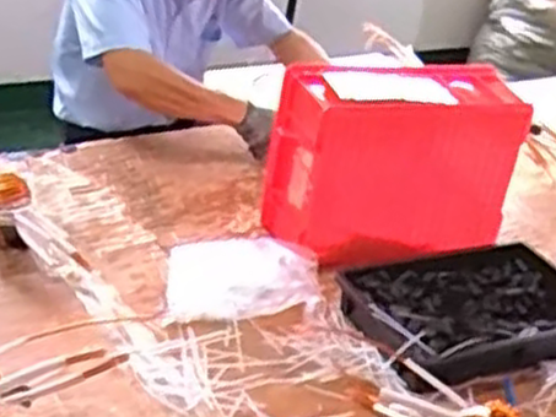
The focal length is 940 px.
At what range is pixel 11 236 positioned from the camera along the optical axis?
4.903 feet

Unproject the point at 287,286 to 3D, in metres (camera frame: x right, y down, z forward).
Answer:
(0.015, 0.111, 1.356)

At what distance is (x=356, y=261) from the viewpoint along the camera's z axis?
1490 millimetres

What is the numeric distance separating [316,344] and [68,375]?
35.9cm

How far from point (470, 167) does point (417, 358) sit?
1.261 ft

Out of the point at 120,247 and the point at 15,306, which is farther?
the point at 120,247

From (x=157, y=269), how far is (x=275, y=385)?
0.994ft

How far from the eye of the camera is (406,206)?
1.481m

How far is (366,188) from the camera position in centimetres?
144.2

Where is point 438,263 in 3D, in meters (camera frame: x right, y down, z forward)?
(0.255, 0.087, 1.486)

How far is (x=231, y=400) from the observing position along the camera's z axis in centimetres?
119.9

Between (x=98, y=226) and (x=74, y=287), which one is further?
(x=98, y=226)

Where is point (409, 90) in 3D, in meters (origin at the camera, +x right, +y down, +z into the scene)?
(0.210, -0.190, 1.499)

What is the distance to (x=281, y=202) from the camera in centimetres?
151.5

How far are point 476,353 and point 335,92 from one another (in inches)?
18.48

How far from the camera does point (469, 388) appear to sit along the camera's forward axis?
1297mm

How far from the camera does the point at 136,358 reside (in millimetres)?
1251

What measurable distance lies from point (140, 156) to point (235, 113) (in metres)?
0.198

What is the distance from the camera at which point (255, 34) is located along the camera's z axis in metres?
2.049

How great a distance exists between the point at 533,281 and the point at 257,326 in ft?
1.514
